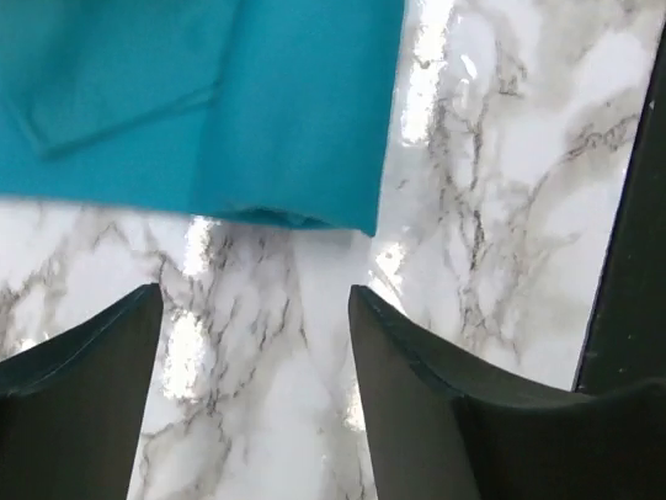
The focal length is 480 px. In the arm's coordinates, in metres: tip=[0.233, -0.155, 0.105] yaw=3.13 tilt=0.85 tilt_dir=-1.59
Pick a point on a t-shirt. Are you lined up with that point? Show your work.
T-shirt: pixel (284, 83)
Where the gripper would land if lowered vertically: (260, 267)
Offset right in the picture ≈ 0.011 m
Offset up in the picture ≈ 0.085 m
Picture right, in the arm's axes = (cos(yaw), sin(yaw)) = (cos(3.13), sin(3.13)) = (-1.000, 0.012)
Picture up, in the arm's axes = (-sin(yaw), cos(yaw)) = (-0.012, -1.000)
Move = offset right * picture right + offset up * picture up = 0.011 * (-1.000, 0.012) + 0.085 * (-0.012, -1.000) = (-0.012, -0.085) m
Target = tip + move = (0.233, -0.155) + (-0.012, -0.085) = (0.221, -0.240) m
Length of the move = sqrt((-0.012)^2 + (-0.085)^2) = 0.086 m
Lined up (within 0.02 m)? 0.086 >= 0.02, so no
